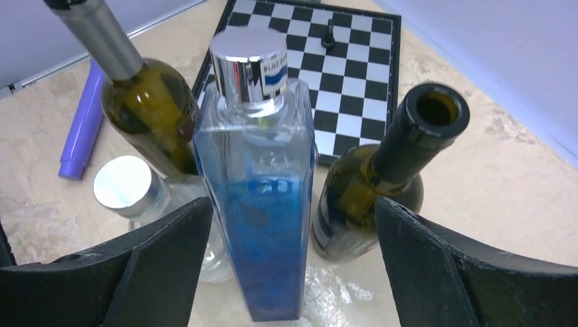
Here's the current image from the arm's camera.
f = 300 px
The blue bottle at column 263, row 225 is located 3 cm from the end effector's fingertips.
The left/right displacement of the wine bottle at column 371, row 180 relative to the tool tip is 5 cm right.
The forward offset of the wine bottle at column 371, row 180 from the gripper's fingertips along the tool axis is 4 cm.
